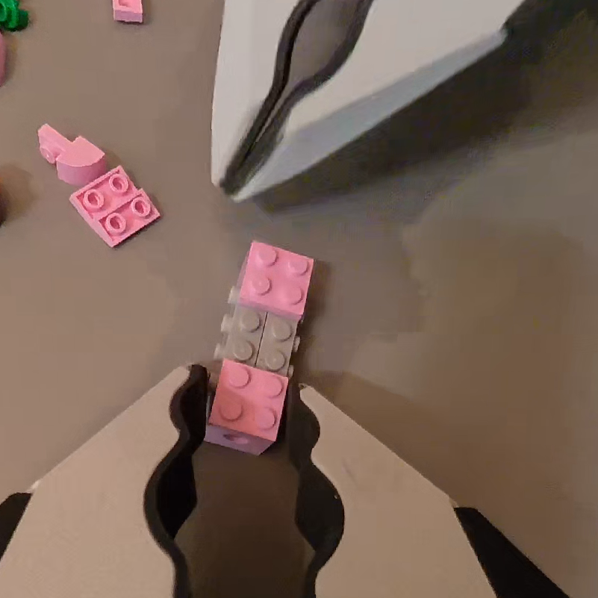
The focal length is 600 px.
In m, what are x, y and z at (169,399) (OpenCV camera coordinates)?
(-0.026, 0.021, 0.118)

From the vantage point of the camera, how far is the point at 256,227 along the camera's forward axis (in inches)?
6.96

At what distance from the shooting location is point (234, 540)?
135 millimetres

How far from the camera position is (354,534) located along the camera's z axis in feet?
0.274

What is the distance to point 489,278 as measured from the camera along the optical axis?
19.2 centimetres

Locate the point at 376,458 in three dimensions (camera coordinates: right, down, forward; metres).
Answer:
(0.013, 0.028, 0.102)

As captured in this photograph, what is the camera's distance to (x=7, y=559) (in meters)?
0.075

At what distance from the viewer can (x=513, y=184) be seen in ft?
0.692

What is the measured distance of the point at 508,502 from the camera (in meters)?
0.161

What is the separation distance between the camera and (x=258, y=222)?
0.582ft

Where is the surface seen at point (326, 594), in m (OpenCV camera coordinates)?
(0.004, 0.039, 0.072)

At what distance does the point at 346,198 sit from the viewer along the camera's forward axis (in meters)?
0.190
